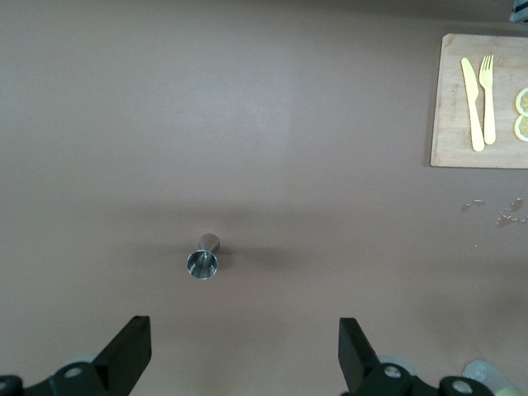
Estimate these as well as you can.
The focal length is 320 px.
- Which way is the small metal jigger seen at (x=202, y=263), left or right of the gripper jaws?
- Left, that's it.
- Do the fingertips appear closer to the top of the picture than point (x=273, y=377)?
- Yes.
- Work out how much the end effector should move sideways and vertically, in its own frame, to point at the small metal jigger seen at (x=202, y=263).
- Move 94 millimetres to the left and 69 millimetres down.
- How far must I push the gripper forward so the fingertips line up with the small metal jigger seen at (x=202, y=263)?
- Close to 347 millimetres.
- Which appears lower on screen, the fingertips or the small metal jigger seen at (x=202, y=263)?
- In the picture, the fingertips appear lower than the small metal jigger seen at (x=202, y=263).
